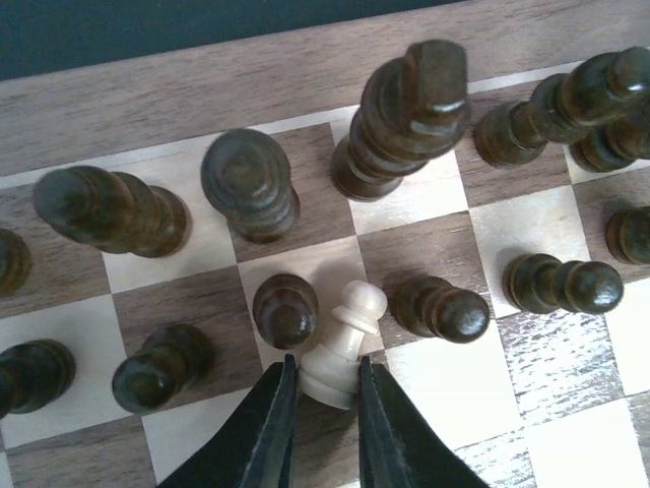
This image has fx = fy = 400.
the spot at pixel <427, 215> depth: 10.3 centimetres.
the spot at pixel <302, 244> distance from viewpoint: 9.9 centimetres.
the spot at pixel <548, 376> z distance from camera: 10.5 centimetres.
measured depth of the spot at pixel <367, 355>: 10.0 centimetres.
estimated 3D distance, the spot at pixel <268, 233> to the spot at pixel <254, 230>: 0.5 centimetres.
closer: the spot at pixel <254, 230> or the spot at pixel <504, 47>: The spot at pixel <254, 230>.
the spot at pixel <268, 233> observed depth: 8.5 centimetres.
